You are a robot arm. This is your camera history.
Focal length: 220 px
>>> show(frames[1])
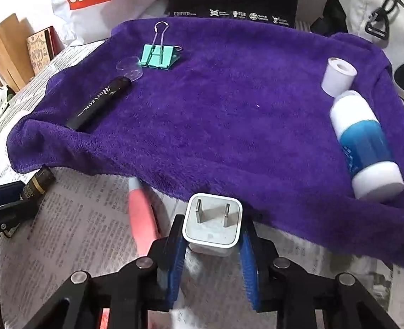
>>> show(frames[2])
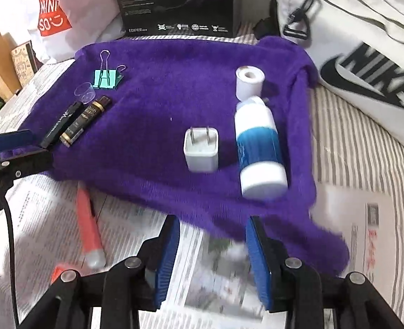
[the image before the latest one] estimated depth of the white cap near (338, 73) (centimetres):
15.6
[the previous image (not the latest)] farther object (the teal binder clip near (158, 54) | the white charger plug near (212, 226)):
teal binder clip
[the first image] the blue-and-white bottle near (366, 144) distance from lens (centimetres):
10.9
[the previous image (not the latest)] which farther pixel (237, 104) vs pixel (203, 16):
pixel (203, 16)
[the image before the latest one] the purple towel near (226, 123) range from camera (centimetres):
16.7
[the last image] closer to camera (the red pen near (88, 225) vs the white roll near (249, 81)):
red pen
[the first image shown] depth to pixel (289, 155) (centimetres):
14.5
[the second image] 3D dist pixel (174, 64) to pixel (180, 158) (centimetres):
15.1
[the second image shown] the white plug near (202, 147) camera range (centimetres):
17.1
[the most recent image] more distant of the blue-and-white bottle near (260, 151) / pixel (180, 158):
pixel (180, 158)
